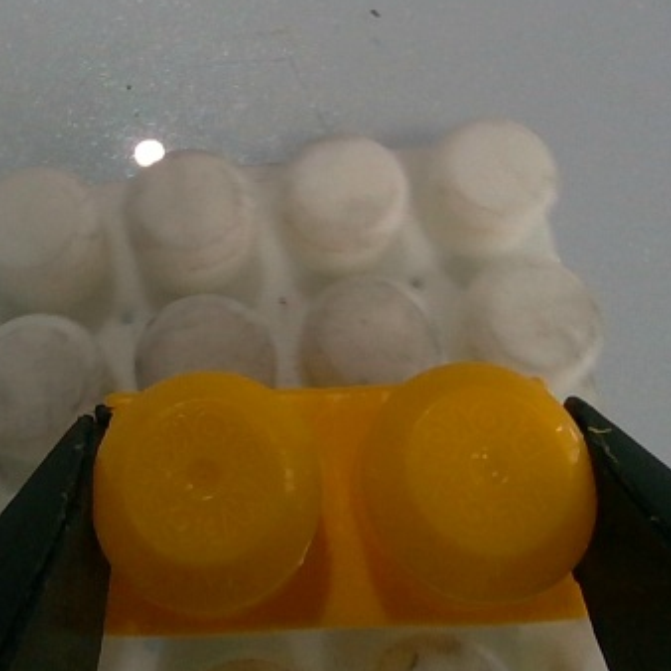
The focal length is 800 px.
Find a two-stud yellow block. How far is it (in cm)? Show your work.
Pixel: (429, 499)
Endpoints: (95, 507), (591, 489)
Span in the image = √((591 − 95)² + (507 − 489)²) = 496 px
Actual span ≈ 5.2 cm
Depth = focal length × actual span / span in the image = 800 × 5.2 / 496 = 8.4 cm
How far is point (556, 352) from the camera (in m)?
0.148
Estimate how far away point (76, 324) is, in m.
0.154
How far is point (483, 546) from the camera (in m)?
0.085
